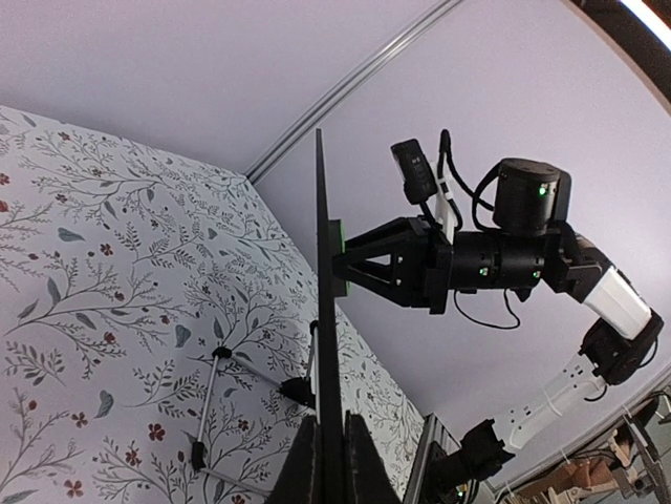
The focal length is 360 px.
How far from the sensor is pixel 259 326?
1.577 ft

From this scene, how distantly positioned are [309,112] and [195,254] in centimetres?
51.0

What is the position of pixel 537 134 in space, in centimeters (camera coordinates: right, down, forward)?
(44.9, -24.6, 67.0)

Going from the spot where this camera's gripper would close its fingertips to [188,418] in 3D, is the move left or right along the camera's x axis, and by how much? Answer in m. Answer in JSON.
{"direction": "left", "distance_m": 0.132}

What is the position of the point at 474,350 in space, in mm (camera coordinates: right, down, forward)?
(307, 222, 711)

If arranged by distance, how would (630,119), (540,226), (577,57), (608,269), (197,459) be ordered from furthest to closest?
1. (577,57)
2. (630,119)
3. (608,269)
4. (540,226)
5. (197,459)

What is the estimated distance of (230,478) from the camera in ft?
0.879

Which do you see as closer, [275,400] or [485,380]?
[275,400]

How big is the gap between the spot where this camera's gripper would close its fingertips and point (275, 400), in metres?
0.338

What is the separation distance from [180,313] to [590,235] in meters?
0.771

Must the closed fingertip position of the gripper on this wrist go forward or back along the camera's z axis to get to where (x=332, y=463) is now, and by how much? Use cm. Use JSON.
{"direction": "back", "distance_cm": 2.0}

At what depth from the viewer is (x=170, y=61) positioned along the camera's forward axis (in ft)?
1.509

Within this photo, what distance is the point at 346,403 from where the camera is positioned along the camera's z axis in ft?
1.680

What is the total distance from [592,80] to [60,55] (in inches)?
39.64

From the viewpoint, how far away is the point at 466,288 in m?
0.318

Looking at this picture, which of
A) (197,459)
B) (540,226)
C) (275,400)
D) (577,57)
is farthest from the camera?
(577,57)

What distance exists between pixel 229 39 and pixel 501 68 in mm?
599

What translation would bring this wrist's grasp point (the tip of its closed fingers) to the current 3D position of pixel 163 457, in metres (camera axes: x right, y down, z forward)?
(-0.138, 0.118, 0.140)

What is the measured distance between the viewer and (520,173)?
0.272 m

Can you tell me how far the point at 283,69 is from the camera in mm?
646

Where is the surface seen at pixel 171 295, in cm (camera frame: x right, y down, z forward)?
(-18.4, 5.5, 37.8)

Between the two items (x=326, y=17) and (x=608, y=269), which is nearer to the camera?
(x=608, y=269)

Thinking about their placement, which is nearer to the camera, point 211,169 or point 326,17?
point 326,17

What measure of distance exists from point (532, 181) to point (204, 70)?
51.8cm

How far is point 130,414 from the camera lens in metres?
0.239

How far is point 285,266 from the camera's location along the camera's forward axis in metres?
0.688

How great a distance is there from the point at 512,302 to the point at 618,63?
64.0 centimetres
